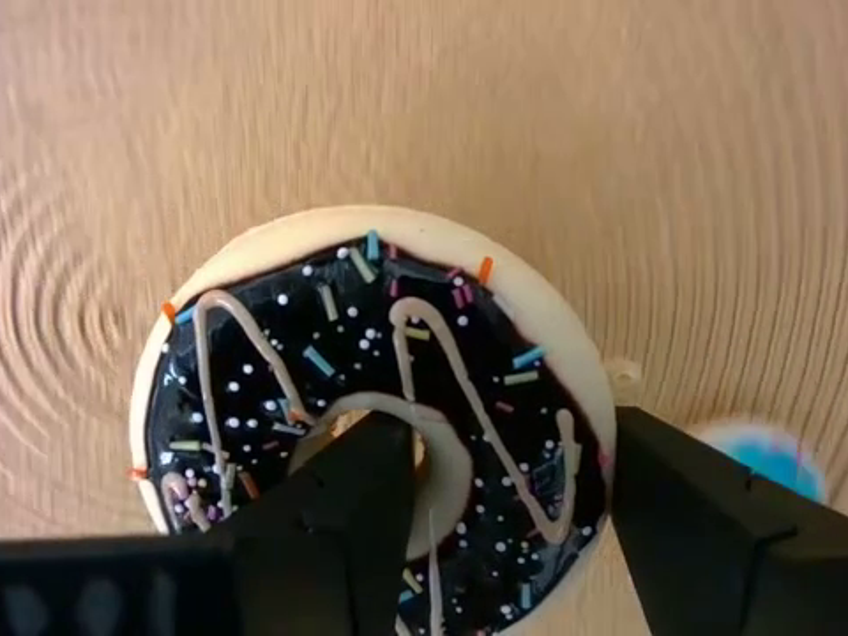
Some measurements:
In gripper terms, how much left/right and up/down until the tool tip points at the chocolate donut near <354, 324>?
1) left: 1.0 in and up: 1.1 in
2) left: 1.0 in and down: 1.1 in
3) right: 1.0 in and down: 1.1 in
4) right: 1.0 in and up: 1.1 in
1) left: 1.0 in and up: 1.1 in
